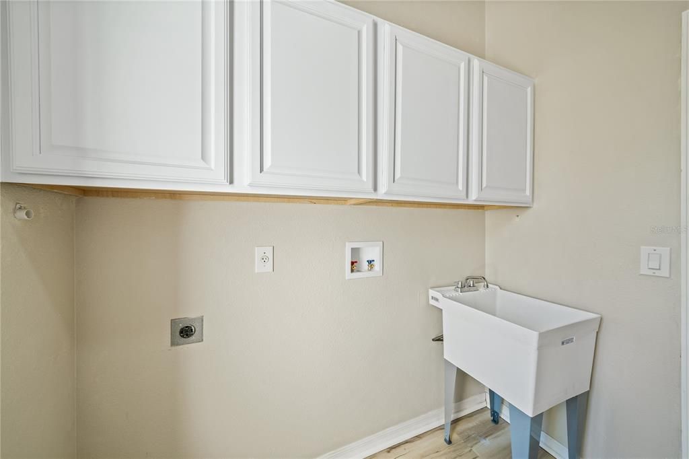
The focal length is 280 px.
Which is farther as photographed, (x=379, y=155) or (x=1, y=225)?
(x=379, y=155)

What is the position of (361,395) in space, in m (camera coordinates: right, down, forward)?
(0.09, 0.88, 1.50)

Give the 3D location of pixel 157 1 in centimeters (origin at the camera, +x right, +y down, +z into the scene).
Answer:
(-53, -65, 80)

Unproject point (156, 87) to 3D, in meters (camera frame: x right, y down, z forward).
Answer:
(-0.53, -0.40, 0.80)

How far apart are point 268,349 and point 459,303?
3.11ft

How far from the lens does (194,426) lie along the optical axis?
1.16 meters

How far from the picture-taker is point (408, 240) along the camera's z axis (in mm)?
1623

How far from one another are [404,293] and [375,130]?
3.01ft

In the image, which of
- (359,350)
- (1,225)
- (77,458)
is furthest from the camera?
(359,350)

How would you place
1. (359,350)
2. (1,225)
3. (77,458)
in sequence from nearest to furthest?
(1,225)
(77,458)
(359,350)

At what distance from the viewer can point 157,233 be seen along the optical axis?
108 centimetres

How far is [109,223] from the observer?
1.02m

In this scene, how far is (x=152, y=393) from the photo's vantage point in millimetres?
1092

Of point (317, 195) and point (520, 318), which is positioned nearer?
point (317, 195)

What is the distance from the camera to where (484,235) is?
188 centimetres

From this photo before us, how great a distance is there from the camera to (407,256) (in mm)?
1618

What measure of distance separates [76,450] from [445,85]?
2023mm

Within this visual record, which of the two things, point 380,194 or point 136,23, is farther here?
point 380,194

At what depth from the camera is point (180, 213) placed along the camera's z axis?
111 cm

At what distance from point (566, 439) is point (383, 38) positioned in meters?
2.10

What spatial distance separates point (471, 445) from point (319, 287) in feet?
4.03

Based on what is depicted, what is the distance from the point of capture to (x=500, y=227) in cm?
179

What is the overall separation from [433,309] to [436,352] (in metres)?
0.27
